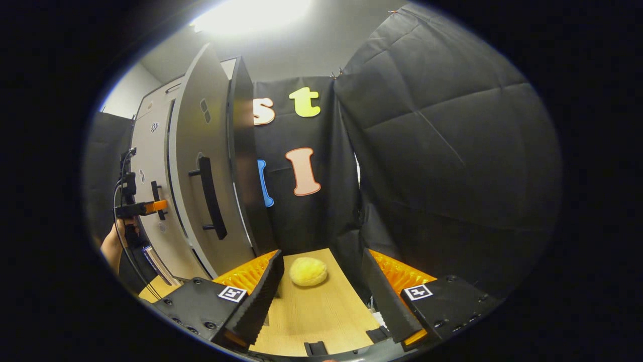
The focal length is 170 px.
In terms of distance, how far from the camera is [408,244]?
564mm

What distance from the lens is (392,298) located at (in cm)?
6.3

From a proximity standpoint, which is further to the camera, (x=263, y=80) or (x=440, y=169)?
(x=263, y=80)

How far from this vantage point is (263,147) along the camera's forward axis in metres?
0.838

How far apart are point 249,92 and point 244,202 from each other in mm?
574

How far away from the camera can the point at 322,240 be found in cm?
93.3

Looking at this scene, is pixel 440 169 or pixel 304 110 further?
pixel 304 110

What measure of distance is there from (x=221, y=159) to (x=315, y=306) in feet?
1.878

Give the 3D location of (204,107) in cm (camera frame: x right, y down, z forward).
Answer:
(-22.5, -16.7, 21.2)

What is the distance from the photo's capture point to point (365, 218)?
2.867ft

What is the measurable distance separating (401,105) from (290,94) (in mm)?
741

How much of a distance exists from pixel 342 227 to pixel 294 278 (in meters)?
0.483

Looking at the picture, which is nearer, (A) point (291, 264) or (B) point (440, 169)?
(B) point (440, 169)

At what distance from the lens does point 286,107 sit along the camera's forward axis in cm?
87.7

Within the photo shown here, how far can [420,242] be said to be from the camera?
0.490m

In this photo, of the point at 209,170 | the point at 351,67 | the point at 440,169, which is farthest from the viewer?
the point at 351,67

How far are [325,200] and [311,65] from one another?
45.51 inches

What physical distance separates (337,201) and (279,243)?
1.439 ft

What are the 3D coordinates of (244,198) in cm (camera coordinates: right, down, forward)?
(-20.7, 4.2, 39.3)

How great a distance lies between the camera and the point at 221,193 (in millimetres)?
287

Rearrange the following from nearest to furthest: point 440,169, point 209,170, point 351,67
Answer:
point 209,170 < point 440,169 < point 351,67

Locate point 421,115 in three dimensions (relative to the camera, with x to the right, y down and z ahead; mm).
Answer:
(304, -239, 383)

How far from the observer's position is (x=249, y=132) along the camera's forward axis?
0.556 m
